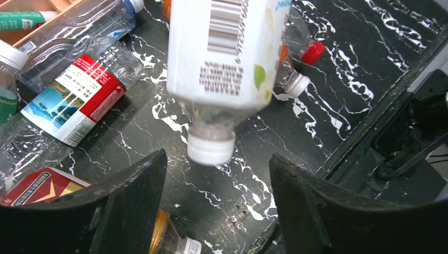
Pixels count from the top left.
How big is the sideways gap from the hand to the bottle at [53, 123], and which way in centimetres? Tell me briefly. Roughly 16.6 cm to the left.
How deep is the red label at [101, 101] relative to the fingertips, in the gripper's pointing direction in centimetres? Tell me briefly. Looks like 10.4 cm.
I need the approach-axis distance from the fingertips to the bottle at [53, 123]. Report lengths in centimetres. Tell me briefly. Roughly 6.8 cm ahead of the tips.
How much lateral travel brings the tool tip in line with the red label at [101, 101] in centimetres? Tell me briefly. From here, 13.1 cm to the left.
